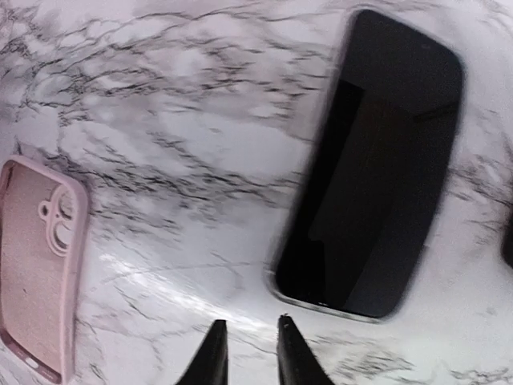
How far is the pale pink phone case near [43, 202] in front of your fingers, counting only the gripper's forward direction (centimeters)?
5.6 centimeters.
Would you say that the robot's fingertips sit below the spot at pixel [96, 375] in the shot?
No.
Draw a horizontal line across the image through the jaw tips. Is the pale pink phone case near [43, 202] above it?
Yes.
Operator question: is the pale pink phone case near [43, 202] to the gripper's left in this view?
Yes.
